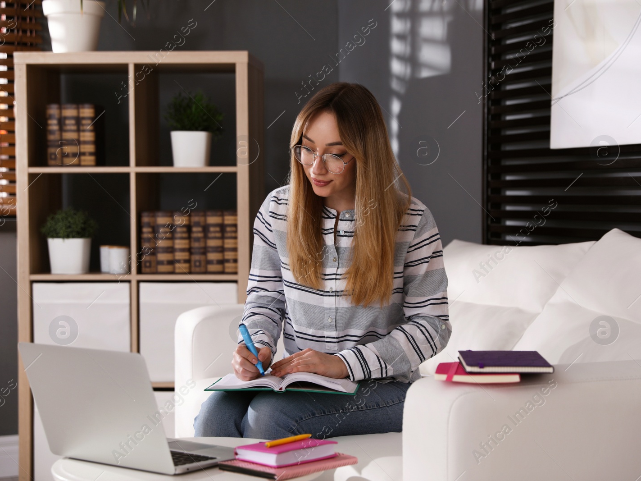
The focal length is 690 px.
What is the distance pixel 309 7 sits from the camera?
10.9ft

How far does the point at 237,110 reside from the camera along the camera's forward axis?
272 cm

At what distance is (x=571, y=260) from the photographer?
1840mm

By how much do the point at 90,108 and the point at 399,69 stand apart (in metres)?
1.34

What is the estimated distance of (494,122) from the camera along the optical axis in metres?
2.55

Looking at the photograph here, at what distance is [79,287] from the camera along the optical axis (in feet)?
9.02

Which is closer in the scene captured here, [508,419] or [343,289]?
[508,419]

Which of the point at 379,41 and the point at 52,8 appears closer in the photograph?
the point at 52,8

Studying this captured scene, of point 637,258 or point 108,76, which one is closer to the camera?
point 637,258

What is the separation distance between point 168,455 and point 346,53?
269 cm

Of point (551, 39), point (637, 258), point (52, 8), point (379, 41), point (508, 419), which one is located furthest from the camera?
point (379, 41)

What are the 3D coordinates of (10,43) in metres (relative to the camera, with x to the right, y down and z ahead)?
(-1.34, -0.85, 3.03)

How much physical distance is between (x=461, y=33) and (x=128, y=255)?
1602 millimetres

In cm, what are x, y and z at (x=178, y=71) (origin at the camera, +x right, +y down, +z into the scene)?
(-61, -73, 301)

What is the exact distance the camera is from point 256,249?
1.73 m

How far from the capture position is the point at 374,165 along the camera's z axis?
5.21 feet

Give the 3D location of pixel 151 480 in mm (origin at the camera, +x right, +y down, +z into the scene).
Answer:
(-250, 354, 1032)

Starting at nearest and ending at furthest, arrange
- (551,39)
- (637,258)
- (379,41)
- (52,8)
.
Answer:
(637,258)
(551,39)
(52,8)
(379,41)

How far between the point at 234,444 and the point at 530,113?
5.50ft

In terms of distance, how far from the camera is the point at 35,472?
276 centimetres

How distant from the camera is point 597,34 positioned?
6.71 feet

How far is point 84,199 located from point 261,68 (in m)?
1.00

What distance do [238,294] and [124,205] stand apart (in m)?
0.81
